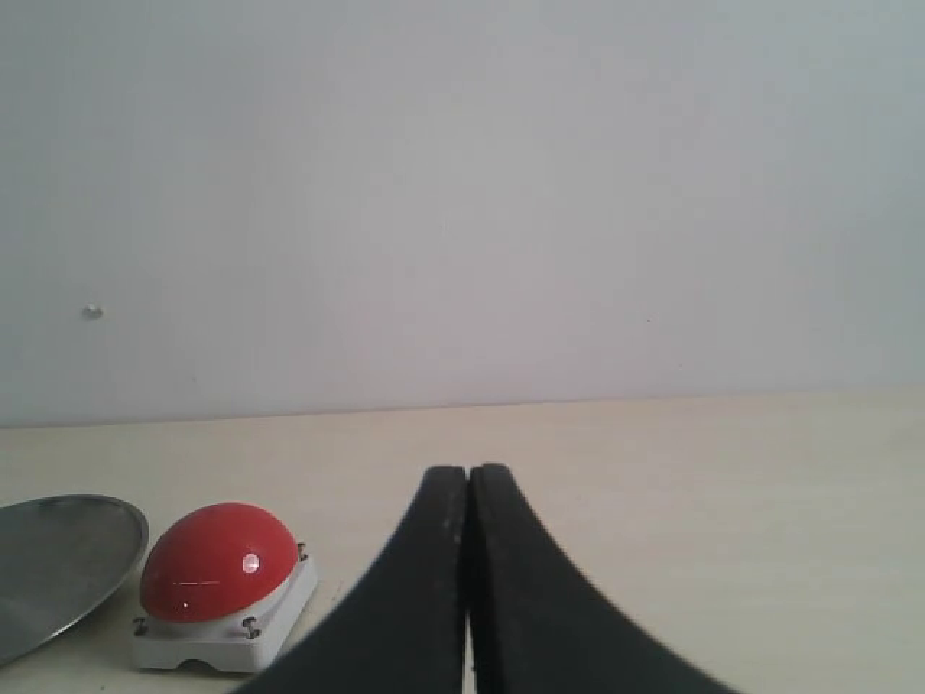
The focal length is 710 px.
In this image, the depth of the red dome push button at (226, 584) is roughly 39.6 centimeters.
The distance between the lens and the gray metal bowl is 51.9 centimeters.
